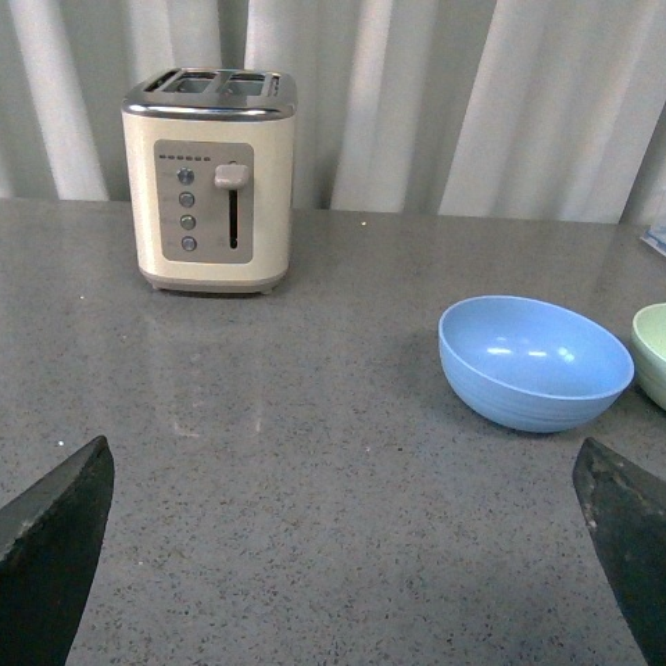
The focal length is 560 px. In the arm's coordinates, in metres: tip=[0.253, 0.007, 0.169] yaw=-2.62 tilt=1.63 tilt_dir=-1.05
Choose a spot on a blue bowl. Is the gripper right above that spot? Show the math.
Blue bowl: at (539, 368)
Where the gripper would land: below the image
Offset right in the image ≈ 0.199 m
Offset up in the image ≈ 0.303 m
Image right, in the arm's axes = (cos(yaw), sin(yaw)) = (cos(-2.62), sin(-2.62)) = (-0.867, -0.498)
Image up, in the arm's axes = (-sin(yaw), cos(yaw)) = (0.498, -0.867)
Move = offset right × image right + offset up × image up = 0.199 × (-0.867, -0.498) + 0.303 × (0.498, -0.867) = (-0.022, -0.362) m
New position = tip + move = (0.253, 0.007) + (-0.022, -0.362) = (0.231, -0.355) m
Length of the move = √((-0.022)² + (-0.362)²) = 0.363 m
Lined up (within 0.02 m)? 0.363 ≥ 0.02, so no
